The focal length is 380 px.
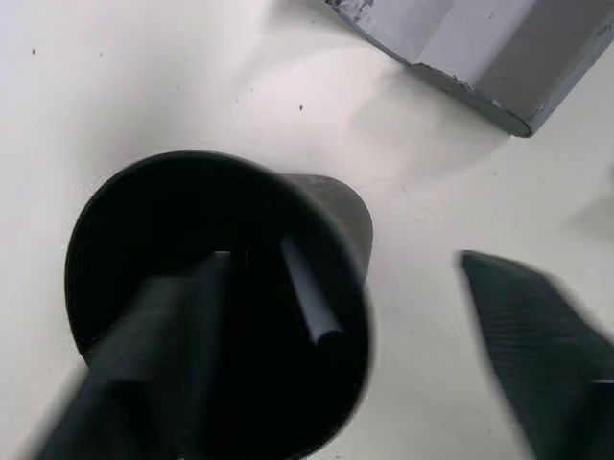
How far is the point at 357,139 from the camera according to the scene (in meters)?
0.196

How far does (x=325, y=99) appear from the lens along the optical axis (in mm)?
196

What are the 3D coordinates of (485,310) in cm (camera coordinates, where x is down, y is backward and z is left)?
(1.9, -9.1, -4.3)

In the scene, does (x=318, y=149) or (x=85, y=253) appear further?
(x=318, y=149)

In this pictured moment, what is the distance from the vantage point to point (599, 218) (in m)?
0.168

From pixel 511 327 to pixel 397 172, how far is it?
0.416ft

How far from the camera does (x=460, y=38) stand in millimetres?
173

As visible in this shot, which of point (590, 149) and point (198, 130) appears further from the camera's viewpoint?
point (198, 130)

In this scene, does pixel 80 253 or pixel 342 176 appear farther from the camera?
pixel 342 176

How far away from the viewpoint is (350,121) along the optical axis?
195 millimetres

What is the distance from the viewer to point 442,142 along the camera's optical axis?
18.4cm

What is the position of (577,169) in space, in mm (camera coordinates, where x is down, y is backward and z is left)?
(-29, -167, -121)

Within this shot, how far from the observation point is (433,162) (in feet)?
0.615

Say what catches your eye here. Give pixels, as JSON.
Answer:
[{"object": "cup", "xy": [273, 369]}, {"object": "thin dark marker", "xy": [307, 292]}]

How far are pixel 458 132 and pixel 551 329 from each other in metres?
0.137

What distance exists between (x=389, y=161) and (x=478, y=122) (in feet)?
0.147

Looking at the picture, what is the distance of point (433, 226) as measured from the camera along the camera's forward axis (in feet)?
0.633

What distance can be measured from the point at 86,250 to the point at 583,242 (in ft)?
0.663
